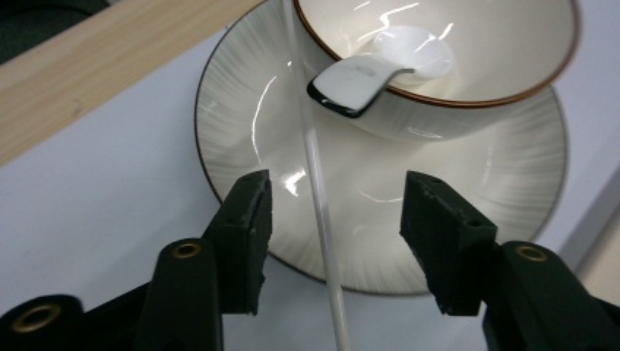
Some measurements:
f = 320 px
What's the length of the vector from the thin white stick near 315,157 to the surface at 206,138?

0.056 meters

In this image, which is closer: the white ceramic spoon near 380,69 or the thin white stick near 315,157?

the white ceramic spoon

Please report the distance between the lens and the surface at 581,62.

0.211 meters

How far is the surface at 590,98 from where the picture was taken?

0.200 meters

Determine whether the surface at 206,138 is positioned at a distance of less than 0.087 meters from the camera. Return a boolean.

false

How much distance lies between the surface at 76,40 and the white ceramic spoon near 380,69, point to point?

0.245 meters

